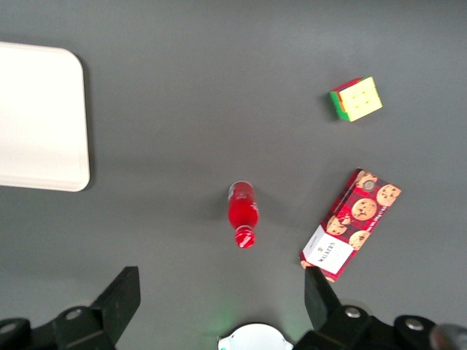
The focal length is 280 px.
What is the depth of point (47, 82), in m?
0.508
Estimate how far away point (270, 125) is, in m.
0.541
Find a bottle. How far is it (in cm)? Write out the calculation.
Position in the image: (244, 215)
Edges: (228, 214), (258, 214)
Span in the image = 258 - 228 = 30 px
Physical span: about 5.0 cm
Distance = focal length * physical span / span in the image = 280 * 5.0 / 30 = 46.7 cm
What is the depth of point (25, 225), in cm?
59.8
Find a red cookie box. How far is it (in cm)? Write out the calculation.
Position in the image: (367, 197)
Edges: (328, 213), (366, 238)
Span in the image = sqrt((366 - 328)^2 + (238 - 213)^2) = 45 px
Physical span: about 9.1 cm
Distance = focal length * physical span / span in the image = 280 * 9.1 / 45 = 56.6 cm
